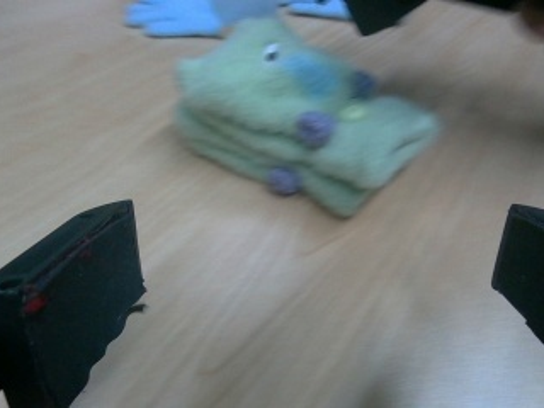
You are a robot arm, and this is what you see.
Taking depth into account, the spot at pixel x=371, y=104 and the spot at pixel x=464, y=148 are 7.7 cm apart.
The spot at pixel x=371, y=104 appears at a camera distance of 16.9 cm.
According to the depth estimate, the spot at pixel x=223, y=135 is 17.7 cm from the camera.
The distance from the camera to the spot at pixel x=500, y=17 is 35.6 cm.
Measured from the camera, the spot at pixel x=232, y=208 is 17.1 cm away.
